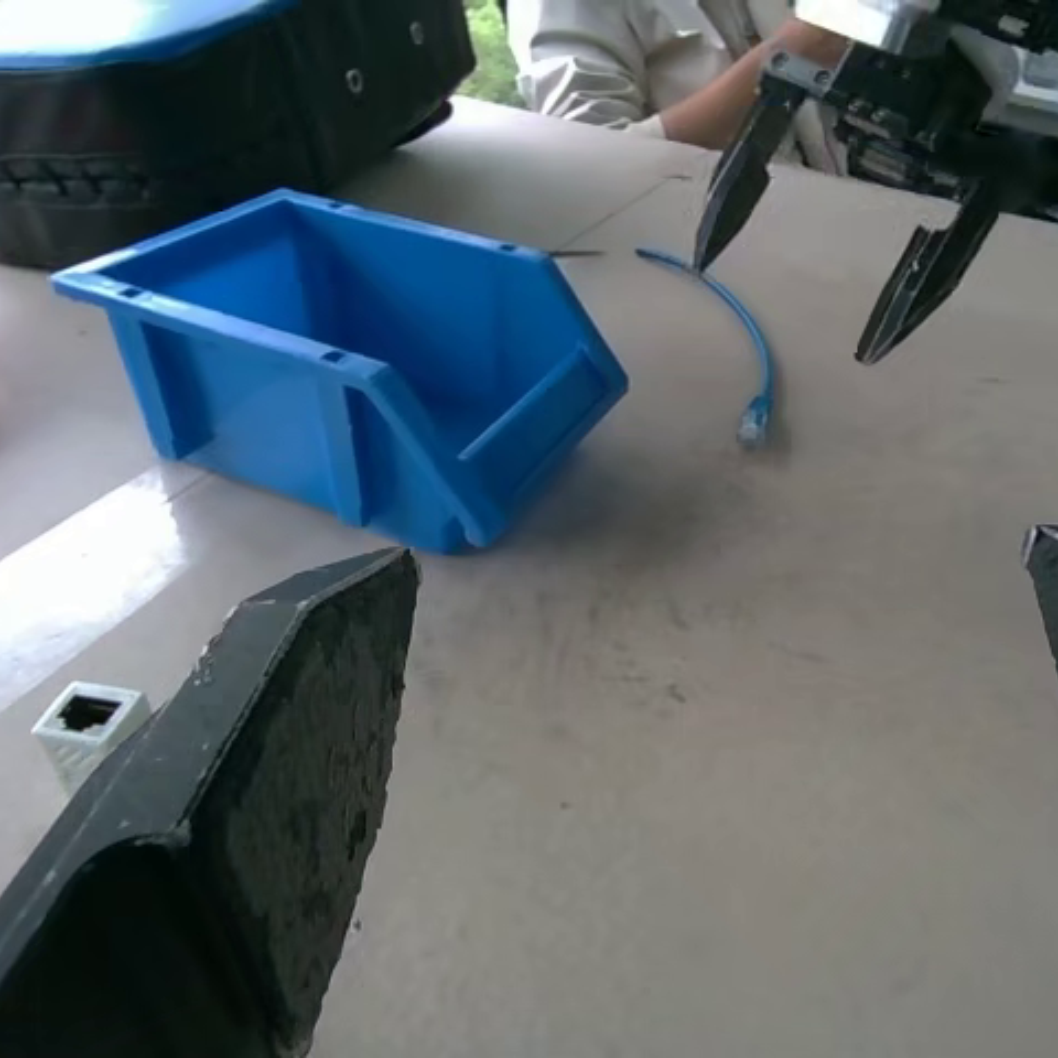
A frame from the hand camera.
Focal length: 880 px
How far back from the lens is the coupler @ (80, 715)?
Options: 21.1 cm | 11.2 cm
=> 21.1 cm
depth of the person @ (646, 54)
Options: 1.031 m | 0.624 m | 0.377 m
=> 1.031 m
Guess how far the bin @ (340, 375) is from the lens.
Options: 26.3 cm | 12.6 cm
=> 26.3 cm
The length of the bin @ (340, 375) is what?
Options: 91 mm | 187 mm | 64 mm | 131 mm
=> 187 mm
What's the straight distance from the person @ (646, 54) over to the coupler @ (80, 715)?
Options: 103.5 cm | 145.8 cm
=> 103.5 cm
